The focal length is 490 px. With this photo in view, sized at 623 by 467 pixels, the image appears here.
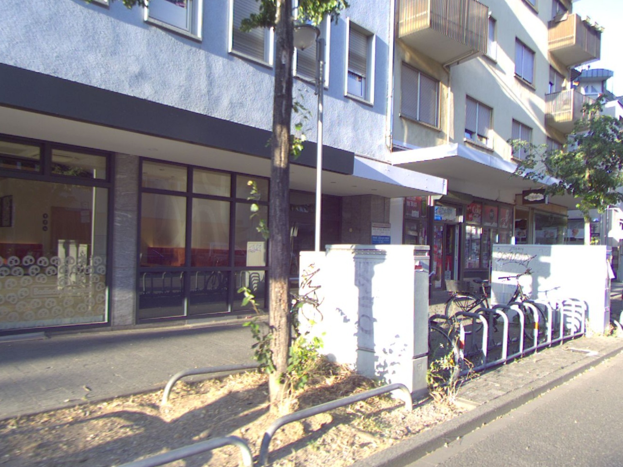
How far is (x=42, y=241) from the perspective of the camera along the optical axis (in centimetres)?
1097

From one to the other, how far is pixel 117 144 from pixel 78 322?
267 cm

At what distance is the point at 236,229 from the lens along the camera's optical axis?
1084 centimetres

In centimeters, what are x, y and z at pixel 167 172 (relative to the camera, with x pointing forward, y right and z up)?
(1204, -367, 150)

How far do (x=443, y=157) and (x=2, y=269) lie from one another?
1056 centimetres

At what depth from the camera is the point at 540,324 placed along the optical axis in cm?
851

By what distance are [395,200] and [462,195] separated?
319 cm

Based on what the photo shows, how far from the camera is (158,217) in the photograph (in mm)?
13093

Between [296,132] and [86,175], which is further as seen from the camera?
[86,175]

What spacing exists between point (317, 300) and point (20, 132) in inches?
181

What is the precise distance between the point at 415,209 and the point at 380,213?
71.6 inches

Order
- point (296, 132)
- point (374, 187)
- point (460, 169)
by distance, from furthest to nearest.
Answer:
point (460, 169)
point (374, 187)
point (296, 132)

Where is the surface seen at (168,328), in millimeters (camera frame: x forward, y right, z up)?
(7779, -2363, -1506)

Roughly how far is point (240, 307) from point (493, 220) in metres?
12.0

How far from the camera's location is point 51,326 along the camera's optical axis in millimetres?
6623

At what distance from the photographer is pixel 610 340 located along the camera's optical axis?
8.96m

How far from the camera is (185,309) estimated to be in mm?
8430

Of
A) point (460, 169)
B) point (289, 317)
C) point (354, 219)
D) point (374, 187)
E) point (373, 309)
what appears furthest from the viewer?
point (460, 169)

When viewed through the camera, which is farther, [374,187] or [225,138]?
[374,187]

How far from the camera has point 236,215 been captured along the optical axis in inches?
428

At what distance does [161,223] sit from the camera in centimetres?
1299

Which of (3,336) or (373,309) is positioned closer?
(373,309)

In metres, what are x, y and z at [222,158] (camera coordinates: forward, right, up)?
(8.04, -1.50, 1.21)
